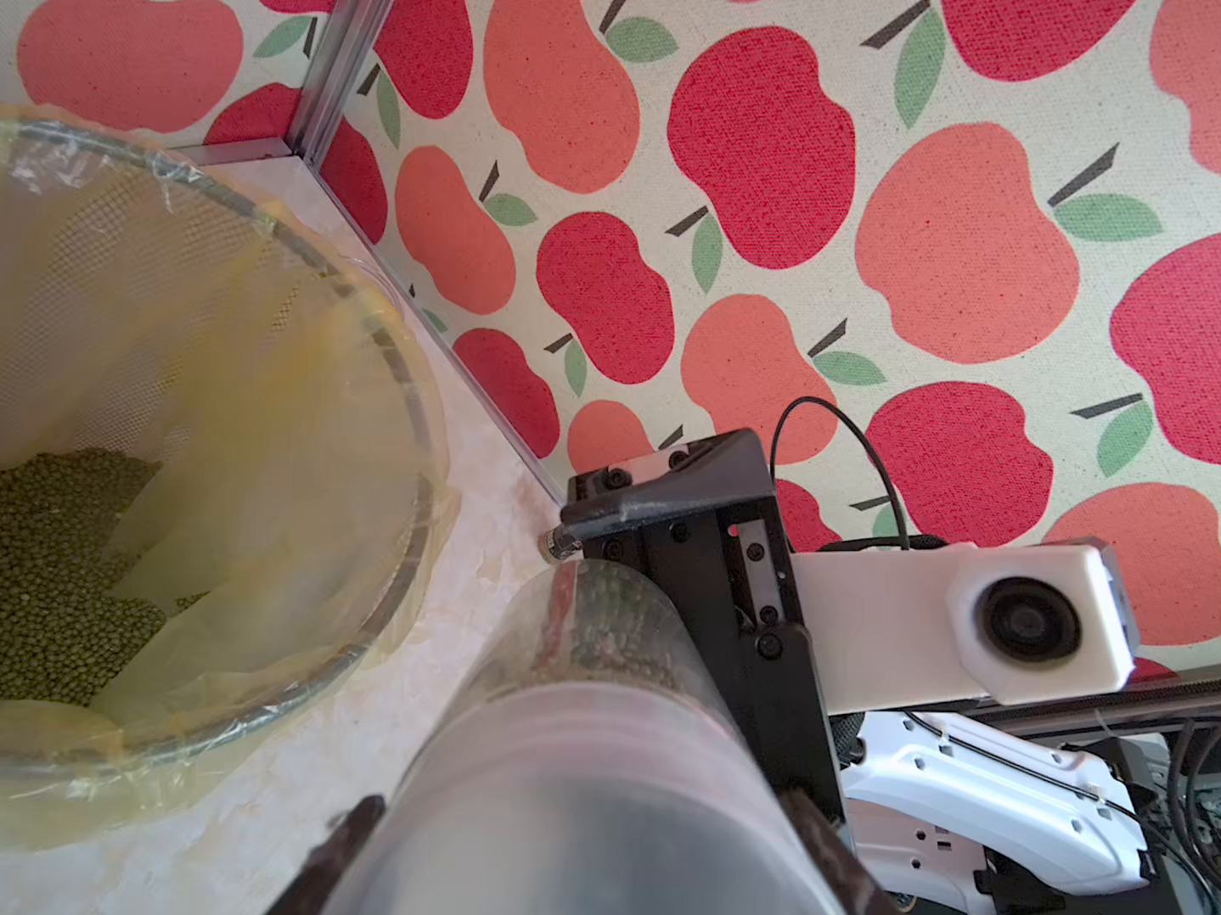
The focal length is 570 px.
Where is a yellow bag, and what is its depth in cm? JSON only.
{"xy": [33, 291], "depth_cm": 25.9}
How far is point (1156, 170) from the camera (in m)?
0.405
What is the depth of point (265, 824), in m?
0.407
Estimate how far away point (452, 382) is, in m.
0.687
